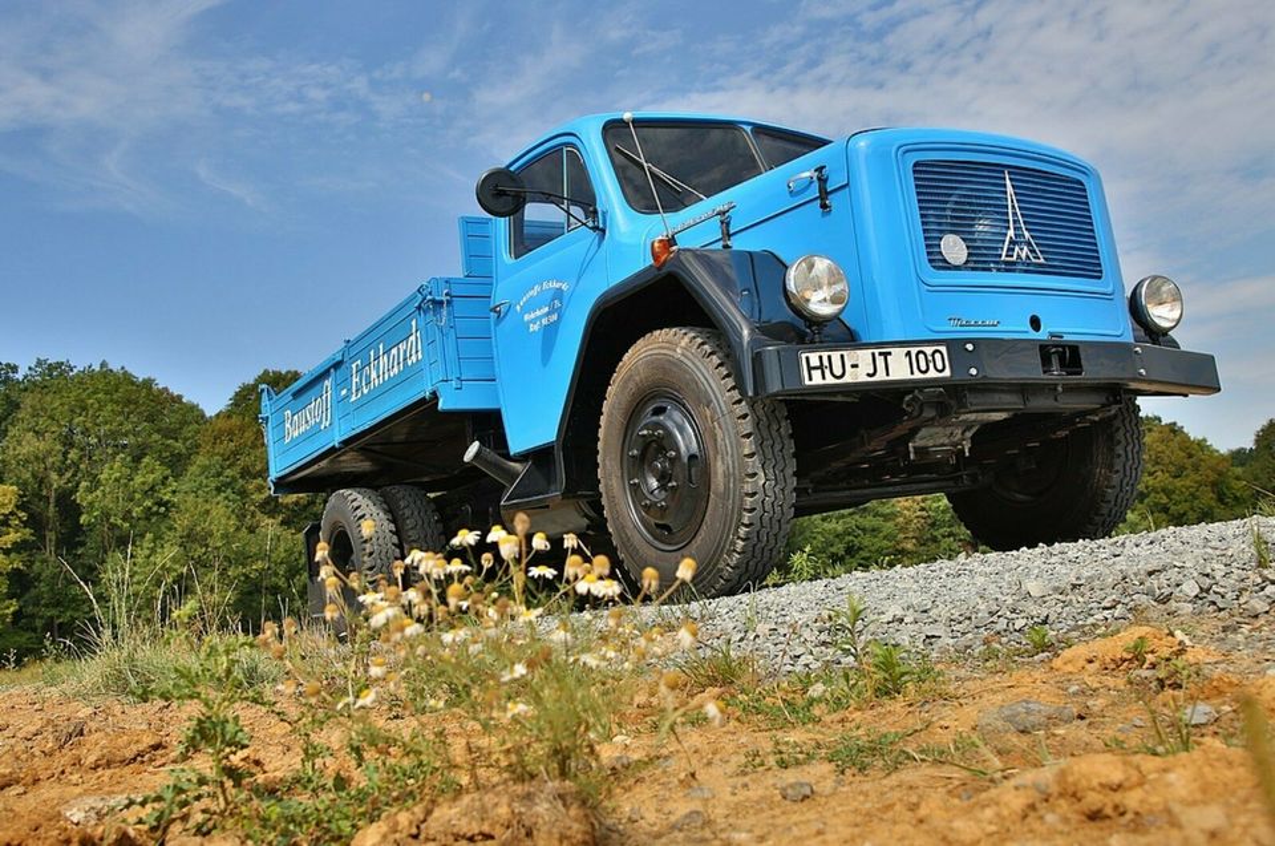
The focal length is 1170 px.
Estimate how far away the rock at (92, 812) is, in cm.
303.1
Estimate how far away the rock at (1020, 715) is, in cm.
272.7
